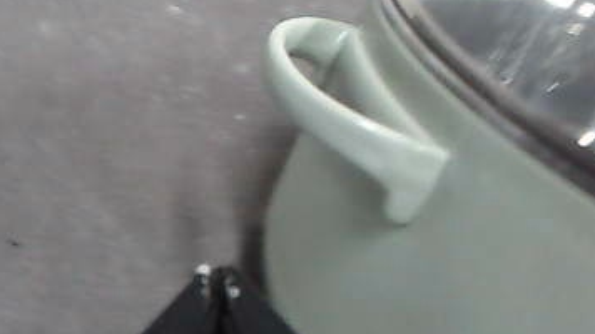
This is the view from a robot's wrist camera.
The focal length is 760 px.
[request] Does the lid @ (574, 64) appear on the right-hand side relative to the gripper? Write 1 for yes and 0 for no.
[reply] 1
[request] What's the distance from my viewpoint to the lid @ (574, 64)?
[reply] It's about 33.3 cm away.
